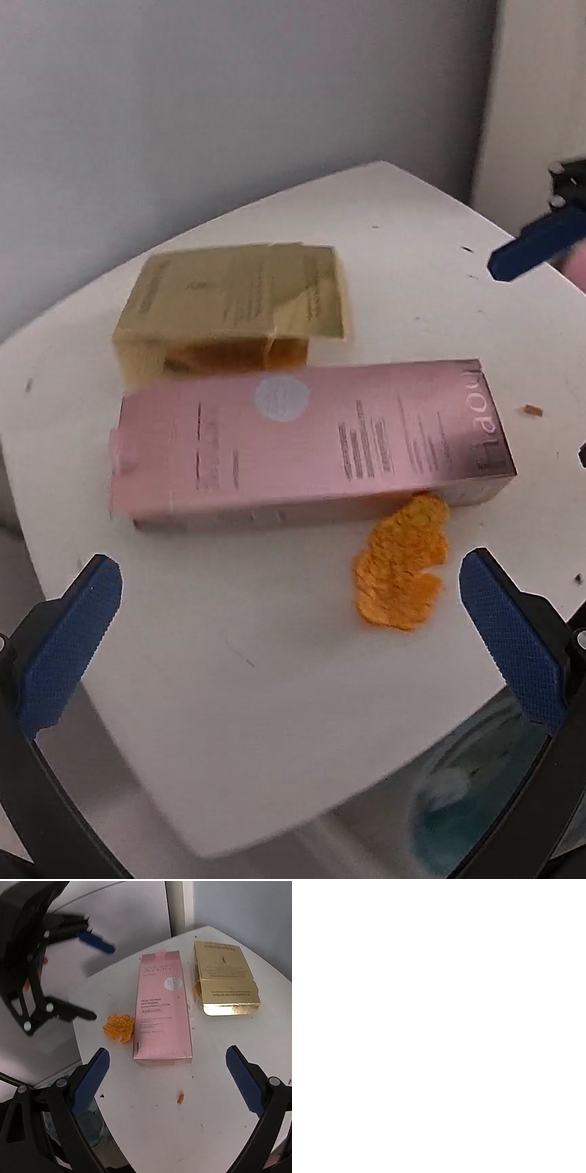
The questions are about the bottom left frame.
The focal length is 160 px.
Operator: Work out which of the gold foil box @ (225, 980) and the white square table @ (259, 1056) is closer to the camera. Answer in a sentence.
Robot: The white square table is nearer.
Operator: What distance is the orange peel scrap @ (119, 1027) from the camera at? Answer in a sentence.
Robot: I'd estimate 7.5 inches.
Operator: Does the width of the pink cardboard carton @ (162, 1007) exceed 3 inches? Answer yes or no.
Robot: No.
